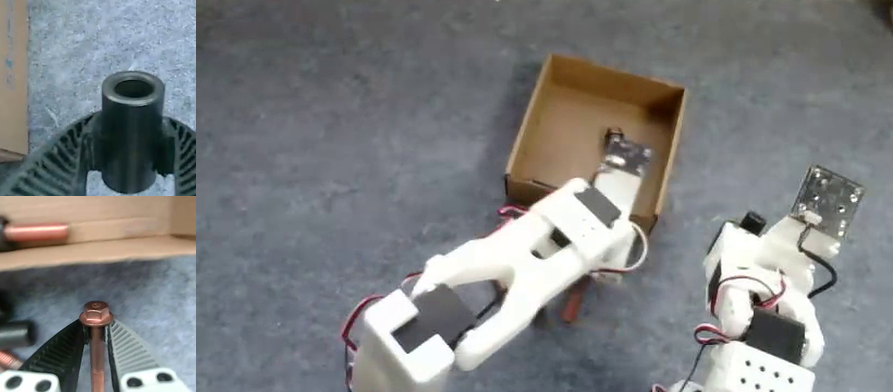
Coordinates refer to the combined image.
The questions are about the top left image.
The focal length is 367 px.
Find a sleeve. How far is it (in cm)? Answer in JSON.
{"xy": [132, 118], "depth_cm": 10.6}
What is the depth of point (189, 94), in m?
0.21
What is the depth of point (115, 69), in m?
0.22
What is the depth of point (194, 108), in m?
0.21
